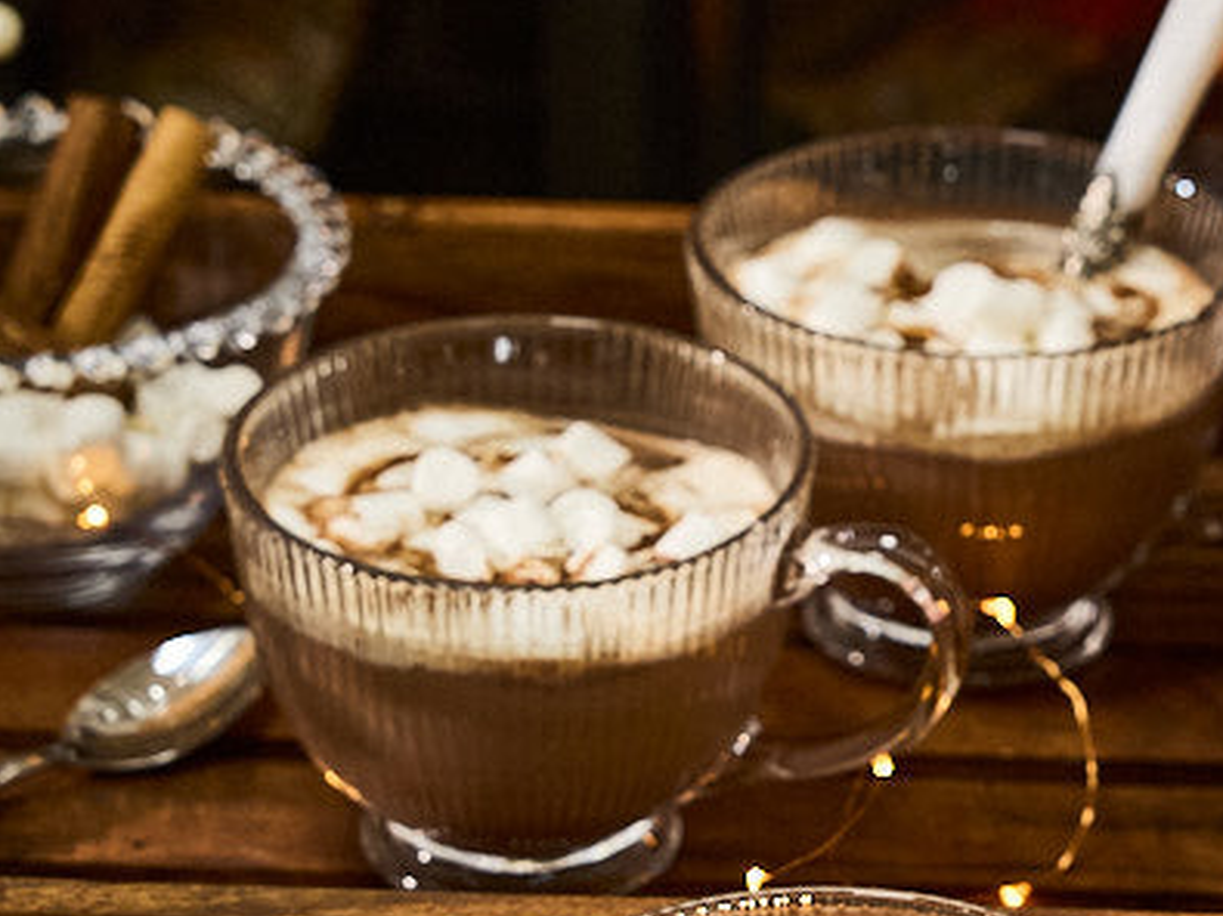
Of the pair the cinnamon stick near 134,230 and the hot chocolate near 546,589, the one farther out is the cinnamon stick.
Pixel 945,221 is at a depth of 1080 mm.
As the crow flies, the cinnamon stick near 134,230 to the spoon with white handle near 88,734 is 133 mm.
